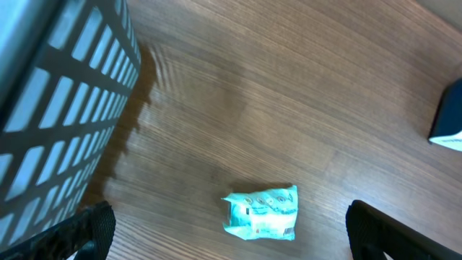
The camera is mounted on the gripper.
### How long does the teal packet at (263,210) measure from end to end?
97 millimetres

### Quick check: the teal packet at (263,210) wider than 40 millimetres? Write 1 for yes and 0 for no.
1

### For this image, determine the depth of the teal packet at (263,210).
317 millimetres

